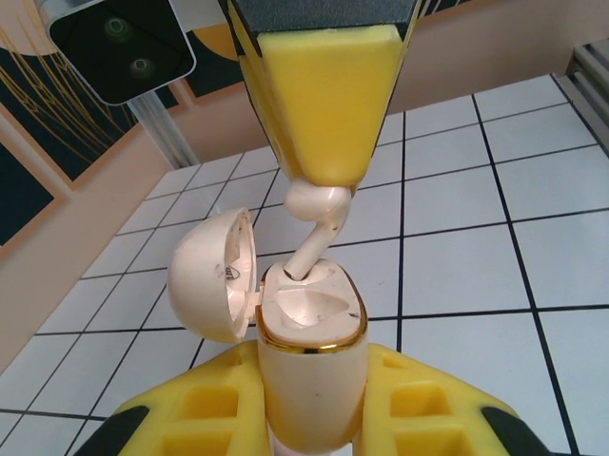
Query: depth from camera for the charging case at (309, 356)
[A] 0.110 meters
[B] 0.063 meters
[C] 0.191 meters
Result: [B] 0.063 meters
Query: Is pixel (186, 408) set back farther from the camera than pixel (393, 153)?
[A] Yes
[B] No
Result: [B] No
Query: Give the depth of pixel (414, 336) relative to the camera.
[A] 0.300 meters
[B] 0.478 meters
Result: [A] 0.300 meters
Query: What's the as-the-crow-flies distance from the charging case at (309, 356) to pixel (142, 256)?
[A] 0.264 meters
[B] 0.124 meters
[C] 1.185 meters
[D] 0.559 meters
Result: [D] 0.559 meters
